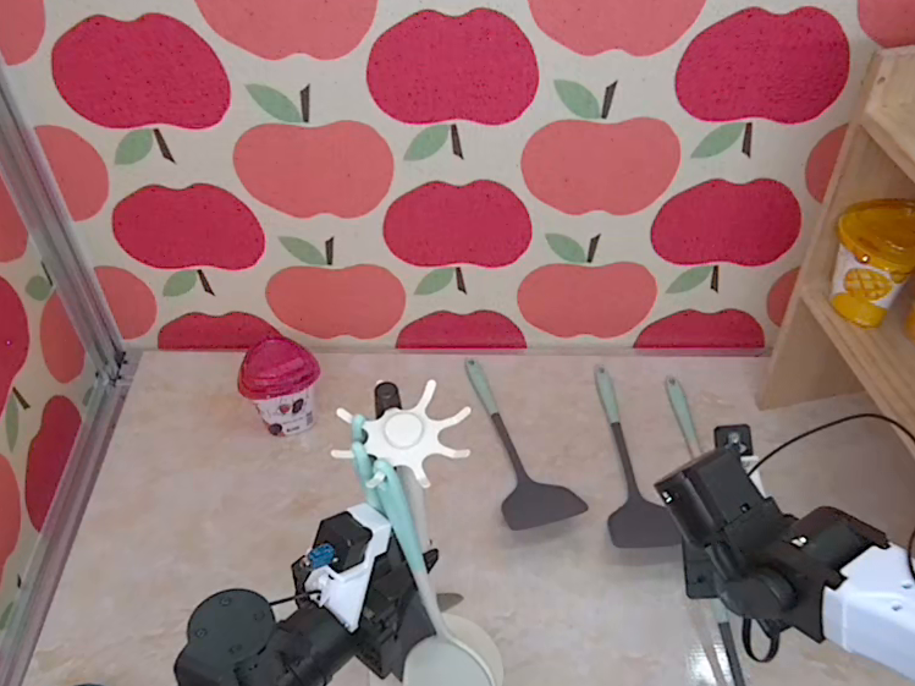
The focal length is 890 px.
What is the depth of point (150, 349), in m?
1.263
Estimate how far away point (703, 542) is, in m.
0.678
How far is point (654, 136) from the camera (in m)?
1.037
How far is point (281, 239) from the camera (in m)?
1.132
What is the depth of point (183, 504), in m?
1.081
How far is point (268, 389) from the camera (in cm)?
107.2
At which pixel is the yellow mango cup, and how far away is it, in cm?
(882, 240), 90.9 cm
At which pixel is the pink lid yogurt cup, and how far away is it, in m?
(276, 376), 1.072 m
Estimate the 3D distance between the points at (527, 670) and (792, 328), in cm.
50.9
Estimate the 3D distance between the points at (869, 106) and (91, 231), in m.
0.903
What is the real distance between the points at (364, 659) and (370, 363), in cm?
59.9
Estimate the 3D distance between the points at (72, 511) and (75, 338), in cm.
25.6
